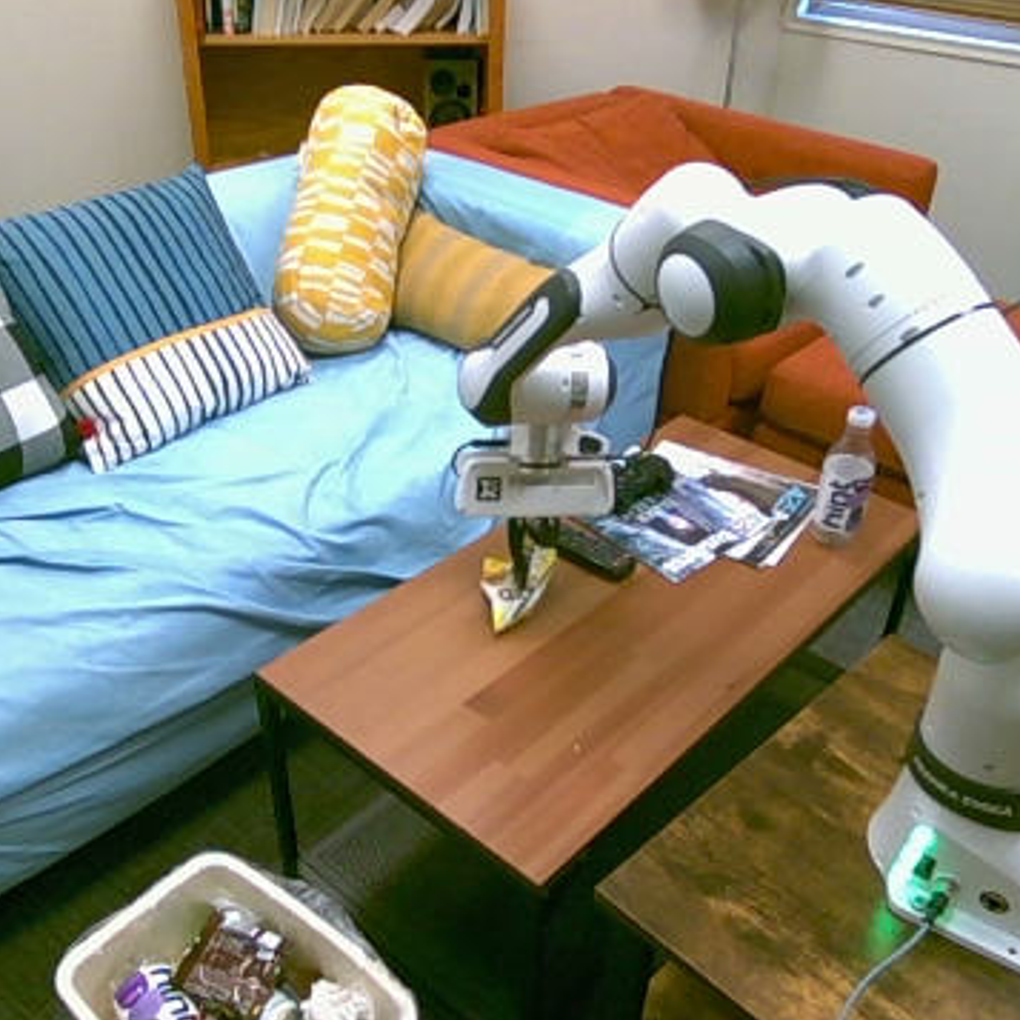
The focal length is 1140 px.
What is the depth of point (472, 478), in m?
1.395
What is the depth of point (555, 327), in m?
1.132
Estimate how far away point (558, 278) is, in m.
1.127
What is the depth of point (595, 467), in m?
1.418
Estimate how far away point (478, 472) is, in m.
1.395
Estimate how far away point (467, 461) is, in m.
1.399
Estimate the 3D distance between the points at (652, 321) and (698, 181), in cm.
15.2
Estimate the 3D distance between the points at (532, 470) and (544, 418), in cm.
12.4
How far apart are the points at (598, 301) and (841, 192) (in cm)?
25.2
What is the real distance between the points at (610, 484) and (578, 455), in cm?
6.1
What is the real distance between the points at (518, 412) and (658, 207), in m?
0.308
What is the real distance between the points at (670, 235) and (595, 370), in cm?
27.9
